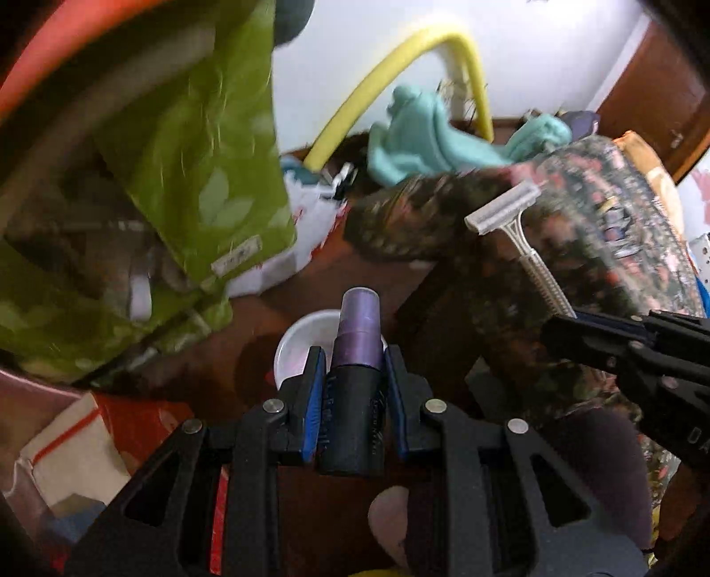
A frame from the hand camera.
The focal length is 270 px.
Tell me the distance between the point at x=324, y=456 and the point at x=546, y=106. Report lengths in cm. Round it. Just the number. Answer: 217
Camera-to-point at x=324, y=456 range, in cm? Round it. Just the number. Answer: 8
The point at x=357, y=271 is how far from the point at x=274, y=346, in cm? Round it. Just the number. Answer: 28
